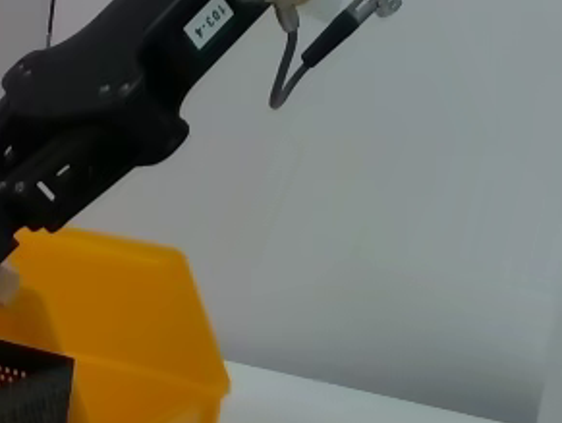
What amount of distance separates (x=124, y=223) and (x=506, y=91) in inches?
11.53

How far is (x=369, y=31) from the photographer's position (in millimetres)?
820

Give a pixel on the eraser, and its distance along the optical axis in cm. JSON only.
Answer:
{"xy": [0, 286], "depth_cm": 43.6}

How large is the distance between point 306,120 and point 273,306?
0.14m

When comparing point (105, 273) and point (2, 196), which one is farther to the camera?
point (105, 273)

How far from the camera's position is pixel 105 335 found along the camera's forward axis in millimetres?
576

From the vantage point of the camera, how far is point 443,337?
0.83m

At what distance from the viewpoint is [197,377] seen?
0.56 meters

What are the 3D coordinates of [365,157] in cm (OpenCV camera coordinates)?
(6.0, -3.8, 83.1)

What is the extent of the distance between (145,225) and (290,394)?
17.9cm

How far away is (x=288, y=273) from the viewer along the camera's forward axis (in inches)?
33.51

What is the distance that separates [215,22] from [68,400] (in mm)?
149

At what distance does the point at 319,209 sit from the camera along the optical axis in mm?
841

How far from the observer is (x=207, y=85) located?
33.30 inches

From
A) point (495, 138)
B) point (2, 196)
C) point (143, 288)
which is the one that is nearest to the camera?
point (2, 196)

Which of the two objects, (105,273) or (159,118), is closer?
(159,118)

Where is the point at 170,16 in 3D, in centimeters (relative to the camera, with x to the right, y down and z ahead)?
(-4.0, -7.0, 42.7)

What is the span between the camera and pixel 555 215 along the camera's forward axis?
80.9cm
